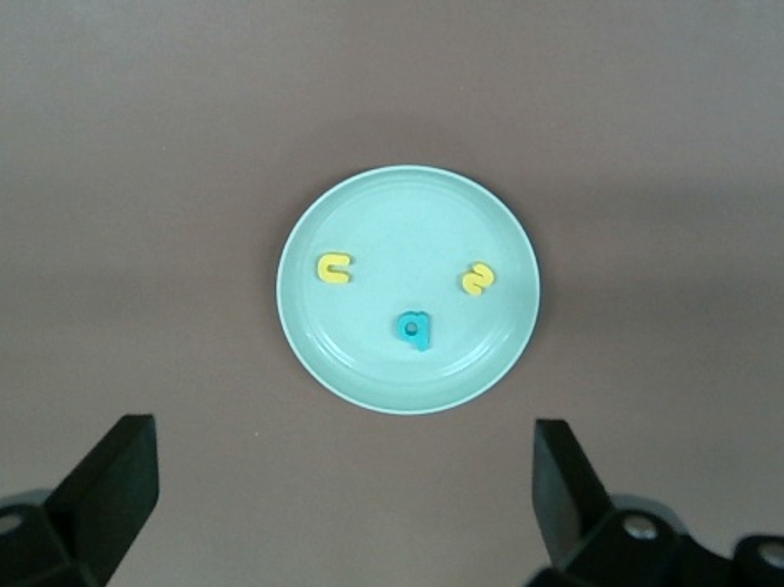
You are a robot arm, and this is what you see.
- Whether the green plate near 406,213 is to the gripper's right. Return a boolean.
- true
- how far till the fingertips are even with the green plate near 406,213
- The approach depth from the fingertips to the green plate near 406,213 is about 33.4 cm.
